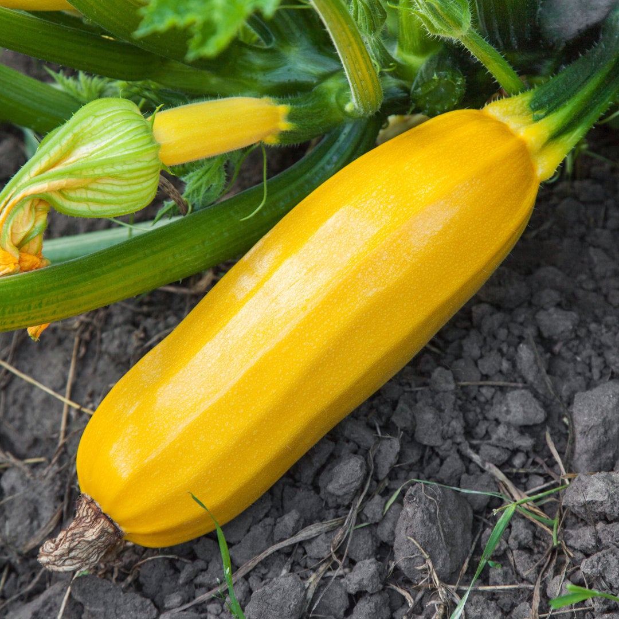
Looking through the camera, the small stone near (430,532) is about 13.4 inches away.
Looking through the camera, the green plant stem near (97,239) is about 17.1 inches away.
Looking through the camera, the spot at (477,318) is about 15.5 inches away.
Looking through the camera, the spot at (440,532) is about 13.5 inches away.
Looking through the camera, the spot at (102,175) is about 12.3 inches away.
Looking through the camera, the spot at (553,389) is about 14.8 inches away.
